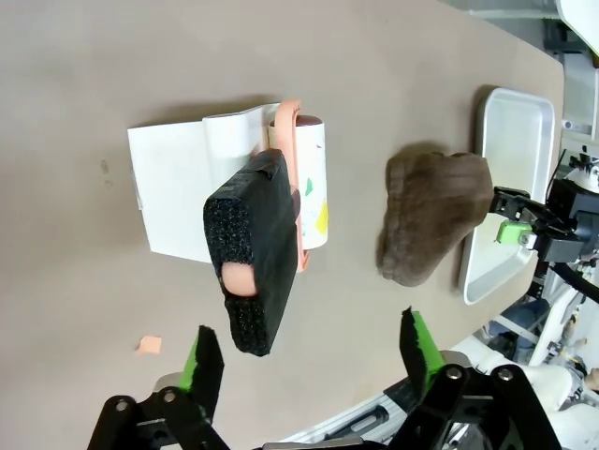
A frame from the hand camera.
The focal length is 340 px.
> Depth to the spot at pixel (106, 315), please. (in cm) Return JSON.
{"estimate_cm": 25.9}
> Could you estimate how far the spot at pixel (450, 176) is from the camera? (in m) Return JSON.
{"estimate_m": 0.328}
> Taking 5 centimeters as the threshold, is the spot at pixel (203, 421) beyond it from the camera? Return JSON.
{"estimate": true}
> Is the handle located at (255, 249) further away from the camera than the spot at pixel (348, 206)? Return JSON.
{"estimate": false}
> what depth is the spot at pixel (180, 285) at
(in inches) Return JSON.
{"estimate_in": 11.3}
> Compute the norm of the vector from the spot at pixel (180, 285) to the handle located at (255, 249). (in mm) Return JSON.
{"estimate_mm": 184}
